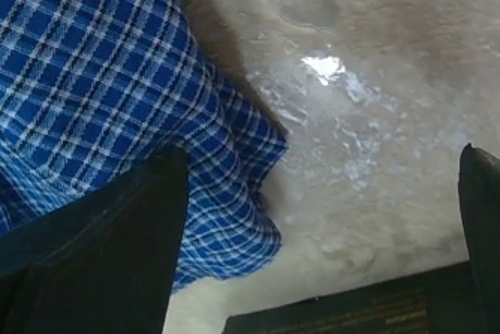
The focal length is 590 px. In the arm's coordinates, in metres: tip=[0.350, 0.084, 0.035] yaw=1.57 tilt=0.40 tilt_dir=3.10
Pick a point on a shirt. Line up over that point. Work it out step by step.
Shirt: pixel (2, 51)
Where the gripper would land: (321, 112)
Gap right in the image: about -0.067 m
Gap up in the image: about 0.036 m
Image right, in the arm's axes = (cos(yaw), sin(yaw)) = (cos(1.57), sin(1.57)) = (0.001, 1.000)
Image up, in the arm's axes = (-sin(yaw), cos(yaw)) = (-1.000, 0.001)
Move = gap right * image right + gap up * image up = -0.067 * (0.001, 1.000) + 0.036 * (-1.000, 0.001) = (-0.036, -0.067) m
New position = tip + move = (0.350, 0.084) + (-0.036, -0.067) = (0.314, 0.017) m
Length of the move = sqrt((-0.036)^2 + (-0.067)^2) = 0.076 m
Lined up before moving (within 0.02 m)? 0.076 >= 0.02, so no
